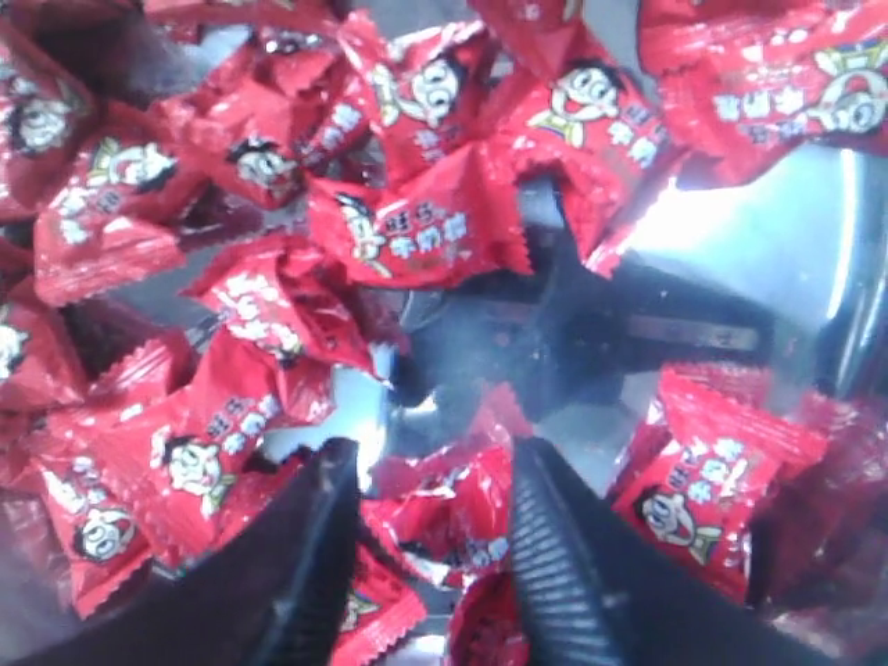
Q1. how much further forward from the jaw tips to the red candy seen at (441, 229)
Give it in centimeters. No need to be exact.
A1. roughly 1 cm

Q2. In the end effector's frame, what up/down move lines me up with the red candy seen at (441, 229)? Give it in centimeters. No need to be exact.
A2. up: 4 cm

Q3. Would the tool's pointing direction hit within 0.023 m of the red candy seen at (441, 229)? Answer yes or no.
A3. no

